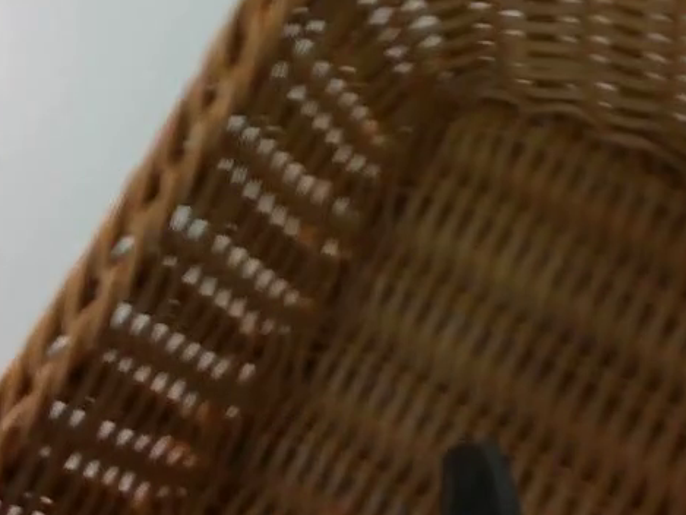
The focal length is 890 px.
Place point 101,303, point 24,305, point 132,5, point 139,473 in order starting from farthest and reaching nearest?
1. point 132,5
2. point 24,305
3. point 139,473
4. point 101,303

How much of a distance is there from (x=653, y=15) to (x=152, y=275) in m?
0.126

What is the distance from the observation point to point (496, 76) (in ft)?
0.774

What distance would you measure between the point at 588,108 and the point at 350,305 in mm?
79

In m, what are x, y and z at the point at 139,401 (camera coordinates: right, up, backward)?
(-0.047, -0.033, -0.206)

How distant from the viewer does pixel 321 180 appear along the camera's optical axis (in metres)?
0.225

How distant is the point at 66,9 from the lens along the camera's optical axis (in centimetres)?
30.8

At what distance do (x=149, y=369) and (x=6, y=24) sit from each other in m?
0.168

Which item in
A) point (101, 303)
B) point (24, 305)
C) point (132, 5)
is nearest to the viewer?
point (101, 303)

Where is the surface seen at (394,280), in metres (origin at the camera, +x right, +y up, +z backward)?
(0.013, -0.006, -0.230)

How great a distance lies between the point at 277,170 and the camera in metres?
0.213

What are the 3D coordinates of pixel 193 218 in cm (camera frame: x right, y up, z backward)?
(-3.3, 0.9, -20.0)

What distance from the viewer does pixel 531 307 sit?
219 millimetres

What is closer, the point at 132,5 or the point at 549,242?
the point at 549,242

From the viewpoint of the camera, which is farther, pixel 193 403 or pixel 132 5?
pixel 132 5

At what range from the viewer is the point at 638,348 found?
20.8 cm

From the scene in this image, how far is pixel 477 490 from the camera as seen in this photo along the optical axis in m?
0.101

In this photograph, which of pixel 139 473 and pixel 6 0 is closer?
pixel 139 473

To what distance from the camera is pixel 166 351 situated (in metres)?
0.206

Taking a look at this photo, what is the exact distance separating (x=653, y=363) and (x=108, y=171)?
170 mm

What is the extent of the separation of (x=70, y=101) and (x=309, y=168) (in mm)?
112

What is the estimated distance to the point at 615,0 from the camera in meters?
0.203
